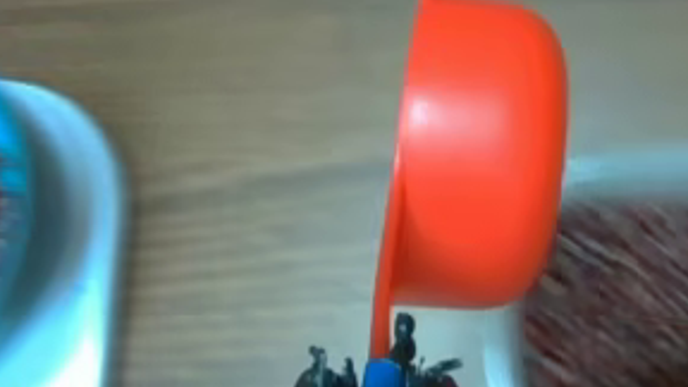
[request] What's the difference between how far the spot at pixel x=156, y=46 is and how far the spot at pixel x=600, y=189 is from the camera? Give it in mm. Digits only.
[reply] 125
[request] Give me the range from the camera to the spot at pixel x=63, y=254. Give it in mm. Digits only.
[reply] 365
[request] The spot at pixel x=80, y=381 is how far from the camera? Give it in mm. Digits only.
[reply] 370
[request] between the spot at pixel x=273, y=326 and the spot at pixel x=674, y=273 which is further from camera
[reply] spot at pixel x=273, y=326
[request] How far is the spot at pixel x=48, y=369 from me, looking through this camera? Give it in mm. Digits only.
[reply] 373
